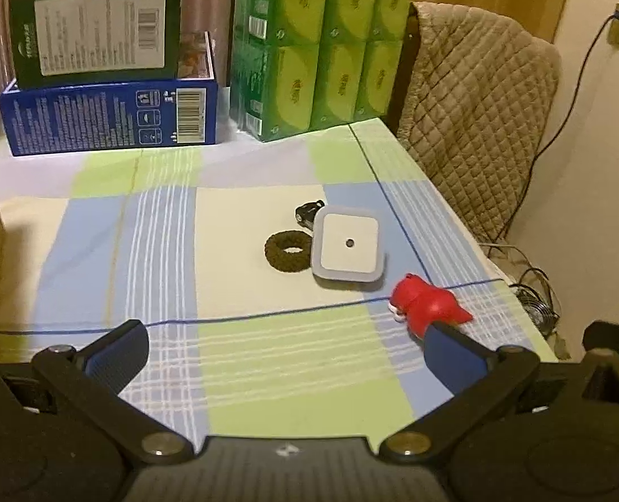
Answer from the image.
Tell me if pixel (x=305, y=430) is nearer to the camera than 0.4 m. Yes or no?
Yes
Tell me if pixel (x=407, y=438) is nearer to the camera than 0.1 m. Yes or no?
Yes
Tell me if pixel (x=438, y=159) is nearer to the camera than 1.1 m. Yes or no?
Yes
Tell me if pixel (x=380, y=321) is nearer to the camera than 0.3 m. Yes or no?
No
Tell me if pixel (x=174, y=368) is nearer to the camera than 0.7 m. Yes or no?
Yes
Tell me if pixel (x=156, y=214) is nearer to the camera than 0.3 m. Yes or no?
No
